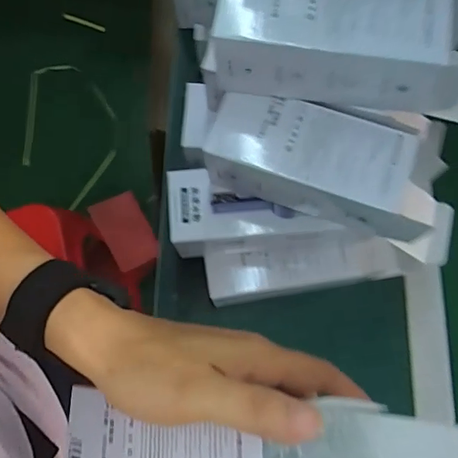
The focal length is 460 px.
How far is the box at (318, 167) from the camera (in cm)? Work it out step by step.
Edges: (208, 133), (435, 201)
Real size ≈ 20.4 cm
Size in the image = √((435 − 208)² + (201 − 133)²) = 237 px
Distance = focal length × real size / size in the image = 460 × 20.4 / 237 = 39.6 cm
